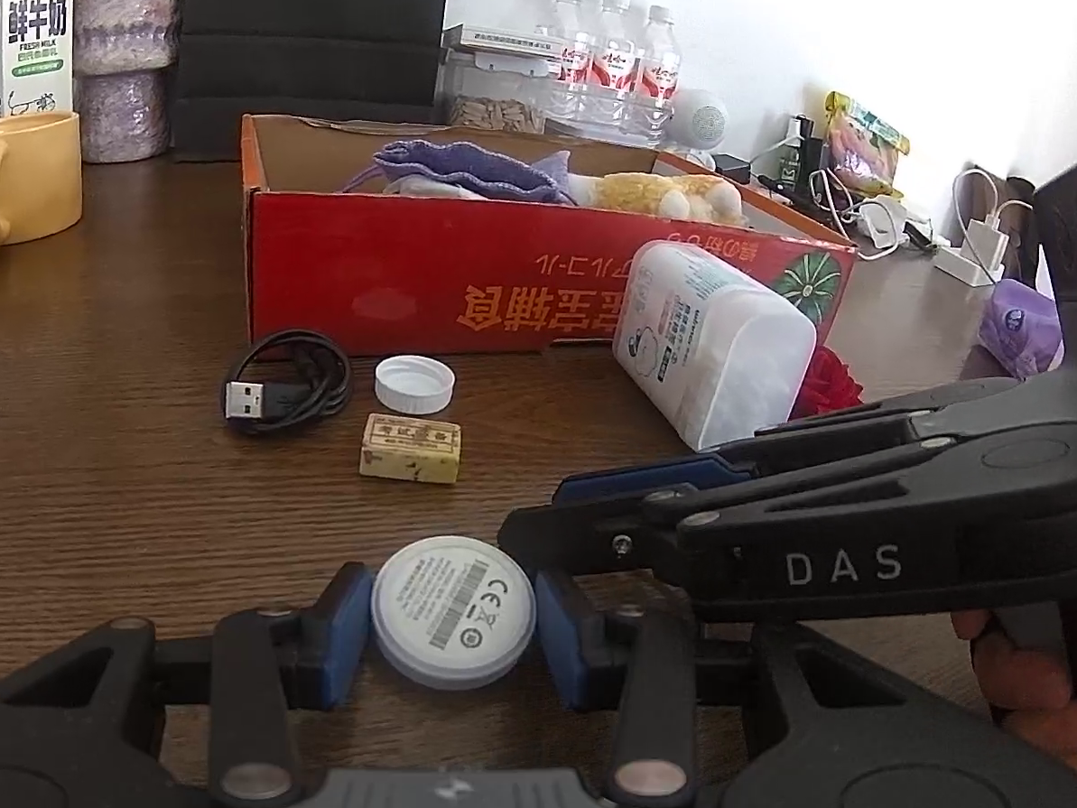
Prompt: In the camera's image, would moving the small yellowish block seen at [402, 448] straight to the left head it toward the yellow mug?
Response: yes

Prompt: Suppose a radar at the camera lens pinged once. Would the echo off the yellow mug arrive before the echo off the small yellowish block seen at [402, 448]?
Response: no

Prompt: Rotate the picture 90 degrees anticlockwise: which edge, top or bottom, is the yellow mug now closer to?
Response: bottom

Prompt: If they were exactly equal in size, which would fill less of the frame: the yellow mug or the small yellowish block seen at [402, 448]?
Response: the yellow mug

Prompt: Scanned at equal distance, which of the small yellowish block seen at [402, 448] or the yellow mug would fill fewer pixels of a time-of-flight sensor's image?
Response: the small yellowish block

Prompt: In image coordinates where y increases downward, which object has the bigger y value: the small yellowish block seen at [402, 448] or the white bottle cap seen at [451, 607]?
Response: the white bottle cap

